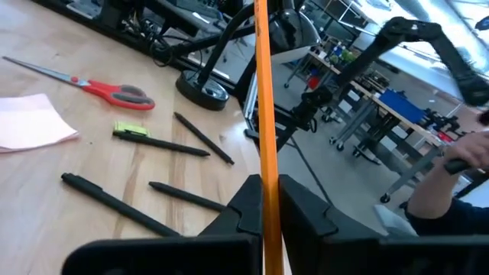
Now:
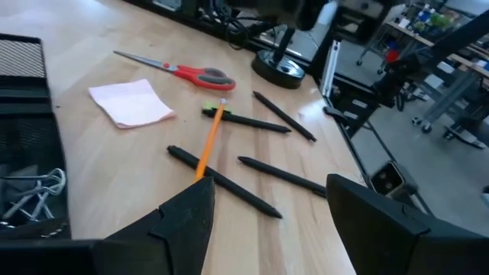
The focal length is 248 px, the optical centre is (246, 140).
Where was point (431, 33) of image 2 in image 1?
[343, 66]
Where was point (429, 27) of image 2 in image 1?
[341, 61]
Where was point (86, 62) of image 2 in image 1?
out of view
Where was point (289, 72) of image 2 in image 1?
[213, 94]
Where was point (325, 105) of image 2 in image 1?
[247, 127]
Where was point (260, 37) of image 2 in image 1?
[188, 57]
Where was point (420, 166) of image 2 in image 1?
[335, 180]
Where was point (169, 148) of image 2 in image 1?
[63, 176]
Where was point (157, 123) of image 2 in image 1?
[52, 145]
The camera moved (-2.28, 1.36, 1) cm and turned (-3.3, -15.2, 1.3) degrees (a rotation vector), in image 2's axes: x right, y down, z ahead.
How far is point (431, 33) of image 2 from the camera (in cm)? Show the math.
In image 1: (343, 66)
Lens distortion: small
With the camera's turn undone = (343, 66) rotated by (3.3, 15.2, -1.3) degrees = (431, 33)
Shift in x = 431 − 431 = 0 px, too small to triangulate
Depth ≈ 394.1 cm
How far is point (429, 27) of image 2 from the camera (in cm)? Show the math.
In image 1: (341, 61)
Lens distortion: small
With the camera's turn undone = (341, 61) rotated by (3.3, 15.2, -1.3) degrees = (428, 28)
Shift in x = 428 − 429 = -1 px, too small to triangulate
Depth ≈ 395.6 cm
